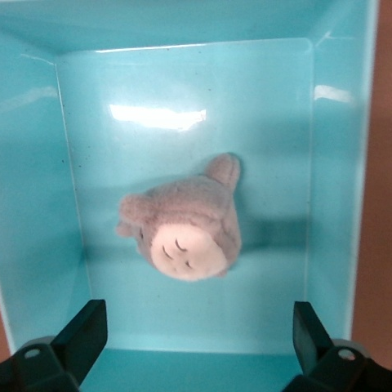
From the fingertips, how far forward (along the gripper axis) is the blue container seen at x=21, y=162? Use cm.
Approximately 7.8 cm.
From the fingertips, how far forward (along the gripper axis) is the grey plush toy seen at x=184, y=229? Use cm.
Approximately 5.2 cm.
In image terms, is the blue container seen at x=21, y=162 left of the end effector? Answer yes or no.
yes
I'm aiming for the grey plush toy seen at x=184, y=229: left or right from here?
Left!
